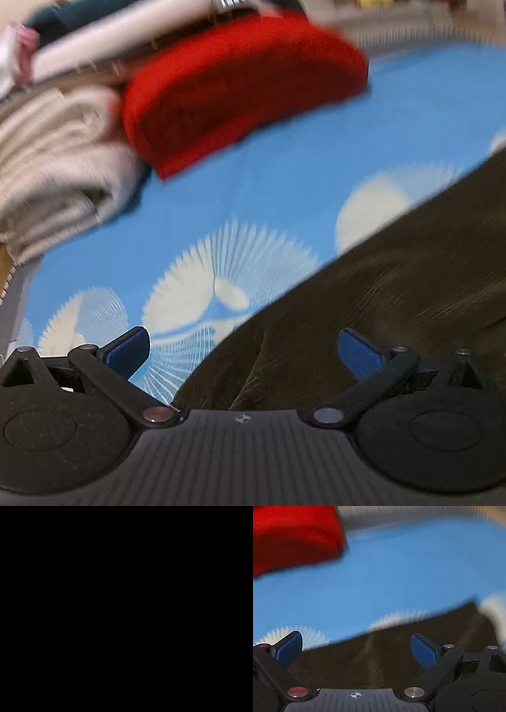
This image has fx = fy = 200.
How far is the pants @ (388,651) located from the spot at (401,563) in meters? Roughly 0.340 metres
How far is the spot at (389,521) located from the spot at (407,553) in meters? Roughly 0.298 metres
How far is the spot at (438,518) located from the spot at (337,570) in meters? Roughly 0.610 metres
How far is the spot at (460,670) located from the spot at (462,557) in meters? Roughly 0.668 metres
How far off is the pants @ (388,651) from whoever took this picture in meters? Roughly 0.431 metres
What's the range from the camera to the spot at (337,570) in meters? Roughly 0.662 metres
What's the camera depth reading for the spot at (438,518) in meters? Roughly 0.906 metres
